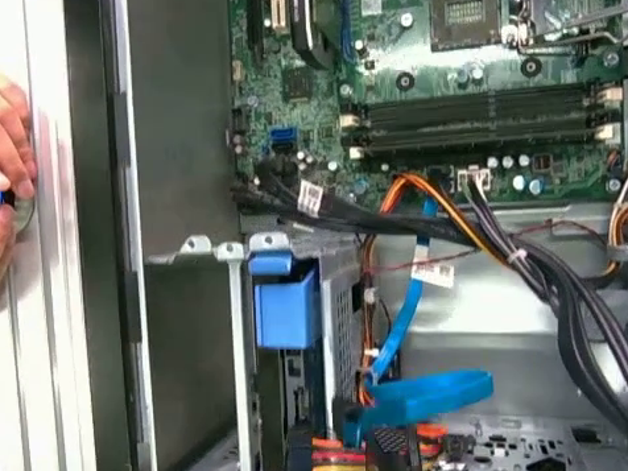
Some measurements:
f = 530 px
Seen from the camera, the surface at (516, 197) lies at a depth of 13 inches.
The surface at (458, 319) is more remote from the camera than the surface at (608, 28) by 2 inches.
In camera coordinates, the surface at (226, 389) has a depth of 14 inches.
